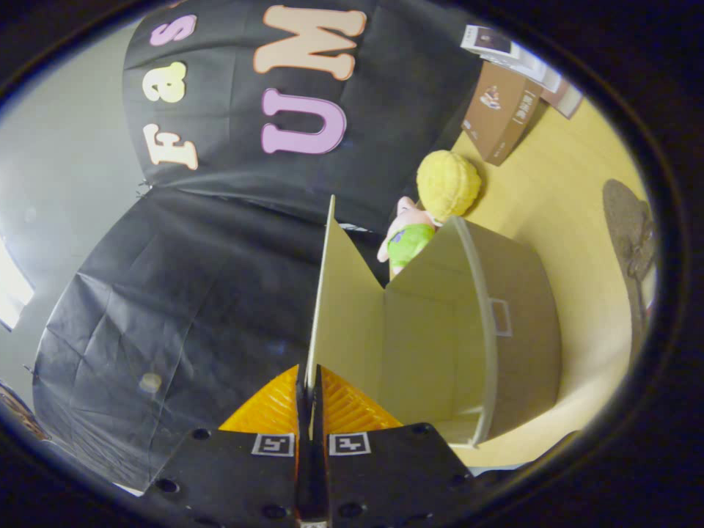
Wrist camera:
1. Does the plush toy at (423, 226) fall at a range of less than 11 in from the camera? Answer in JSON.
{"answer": false}
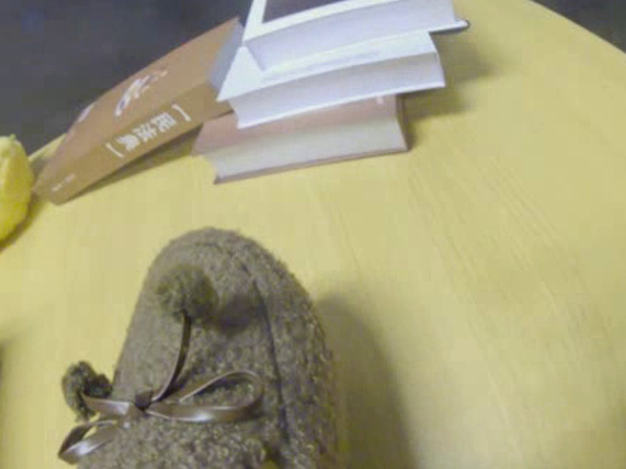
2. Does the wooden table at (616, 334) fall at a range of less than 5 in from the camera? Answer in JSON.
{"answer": false}
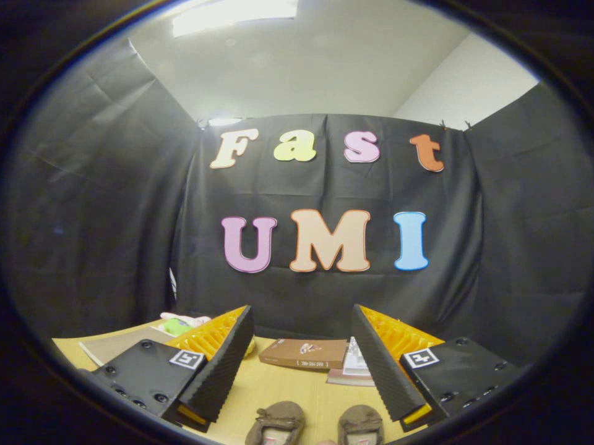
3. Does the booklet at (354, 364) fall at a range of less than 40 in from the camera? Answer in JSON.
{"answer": true}
